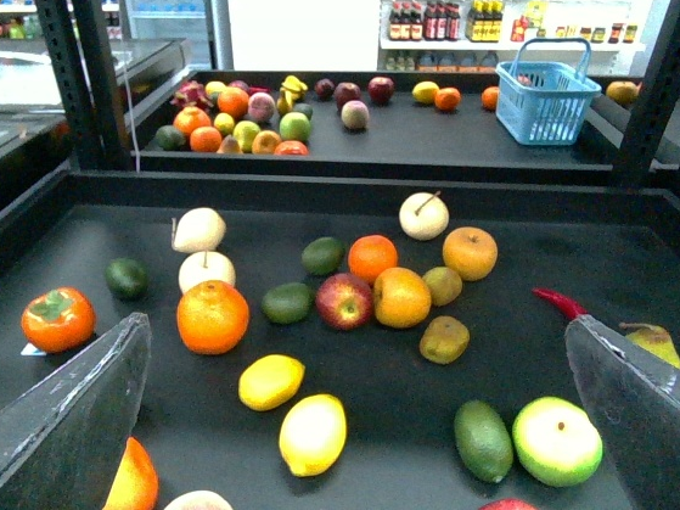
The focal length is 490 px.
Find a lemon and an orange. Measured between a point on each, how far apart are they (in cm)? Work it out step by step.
Lemon: at (270, 381), depth ~ 57.3 cm
Orange: at (213, 312), depth ~ 63.0 cm
Gap in the image plane ~ 10.7 cm
Depth gap = 63.0 - 57.3 = 5.7 cm
Total distance = sqrt(gap in the image plane**2 + depth gap**2) = sqrt(10.7**2 + 5.7**2) = 12.1 cm
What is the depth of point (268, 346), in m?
0.673
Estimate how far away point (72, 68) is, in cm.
89.8
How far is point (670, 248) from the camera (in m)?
0.909
